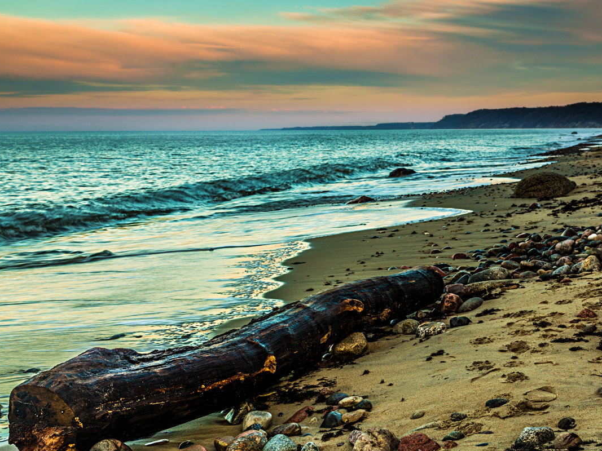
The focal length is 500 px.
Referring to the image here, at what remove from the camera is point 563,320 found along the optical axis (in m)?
3.85

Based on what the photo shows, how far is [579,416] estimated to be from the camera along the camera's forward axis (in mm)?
2429

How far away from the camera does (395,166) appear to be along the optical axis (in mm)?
36199

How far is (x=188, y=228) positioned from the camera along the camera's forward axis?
13854mm

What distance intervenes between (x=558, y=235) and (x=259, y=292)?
486 cm

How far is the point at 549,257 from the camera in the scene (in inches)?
250

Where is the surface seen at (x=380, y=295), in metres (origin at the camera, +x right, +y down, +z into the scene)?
(0.79, 0.70, 4.92)

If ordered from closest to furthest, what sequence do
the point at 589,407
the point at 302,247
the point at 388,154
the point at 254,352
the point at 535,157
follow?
the point at 589,407, the point at 254,352, the point at 302,247, the point at 535,157, the point at 388,154

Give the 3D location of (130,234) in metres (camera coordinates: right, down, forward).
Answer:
(-4.53, 0.25, 13.30)

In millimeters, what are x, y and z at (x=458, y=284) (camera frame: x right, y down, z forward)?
(1686, 637, 5296)

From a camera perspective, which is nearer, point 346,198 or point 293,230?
point 293,230

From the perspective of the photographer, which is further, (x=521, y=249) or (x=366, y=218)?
(x=366, y=218)

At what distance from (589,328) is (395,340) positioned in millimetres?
1615

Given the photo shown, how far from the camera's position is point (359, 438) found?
8.80 ft

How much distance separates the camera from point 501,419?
2.62 meters

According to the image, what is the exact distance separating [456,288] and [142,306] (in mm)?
3889

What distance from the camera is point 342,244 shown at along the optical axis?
984 centimetres

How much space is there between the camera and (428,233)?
9977 mm

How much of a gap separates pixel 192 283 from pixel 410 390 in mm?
4771

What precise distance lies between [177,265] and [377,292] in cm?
486

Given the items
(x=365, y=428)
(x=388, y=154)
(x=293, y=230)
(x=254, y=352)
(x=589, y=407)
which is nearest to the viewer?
(x=589, y=407)

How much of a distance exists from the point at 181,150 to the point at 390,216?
64.5 meters
